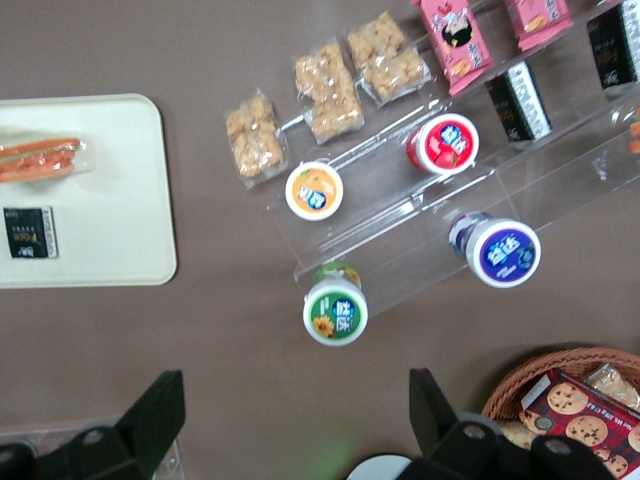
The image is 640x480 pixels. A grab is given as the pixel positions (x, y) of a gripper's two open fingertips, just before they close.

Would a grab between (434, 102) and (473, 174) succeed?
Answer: Yes

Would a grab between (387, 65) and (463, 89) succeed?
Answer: No

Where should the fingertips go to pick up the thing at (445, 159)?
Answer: [[434, 108], [446, 183]]

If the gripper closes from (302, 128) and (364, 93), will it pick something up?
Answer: Yes

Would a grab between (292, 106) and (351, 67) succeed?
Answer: Yes

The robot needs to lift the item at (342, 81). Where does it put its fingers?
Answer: [[297, 114], [355, 76]]

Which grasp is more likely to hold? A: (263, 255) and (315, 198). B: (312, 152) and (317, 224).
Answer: B

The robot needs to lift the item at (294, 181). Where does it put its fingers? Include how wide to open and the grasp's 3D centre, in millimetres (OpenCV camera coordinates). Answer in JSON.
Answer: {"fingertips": [[292, 160], [339, 218]], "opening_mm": 76, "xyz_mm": [-8, -52, 395]}

